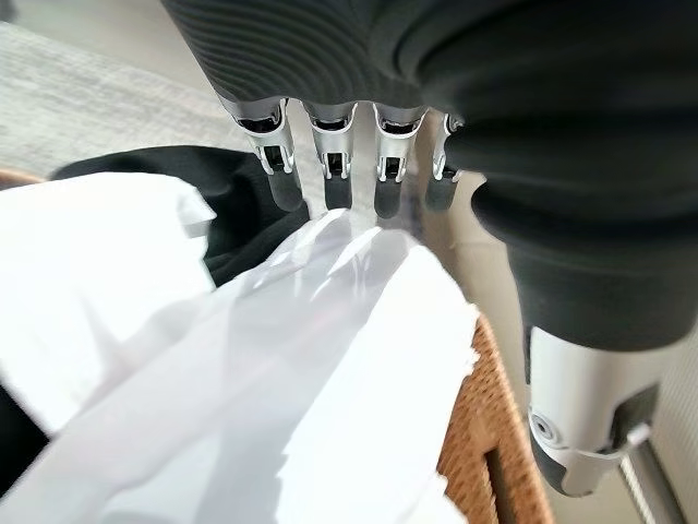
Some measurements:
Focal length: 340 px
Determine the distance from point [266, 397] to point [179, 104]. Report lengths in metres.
It's about 0.867 m.
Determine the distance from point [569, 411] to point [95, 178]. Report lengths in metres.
It's about 0.176 m.
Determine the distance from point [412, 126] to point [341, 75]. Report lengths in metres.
It's about 0.068 m.
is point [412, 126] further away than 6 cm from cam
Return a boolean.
true
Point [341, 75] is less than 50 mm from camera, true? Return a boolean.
false
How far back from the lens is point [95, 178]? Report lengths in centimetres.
13.6 cm or so.
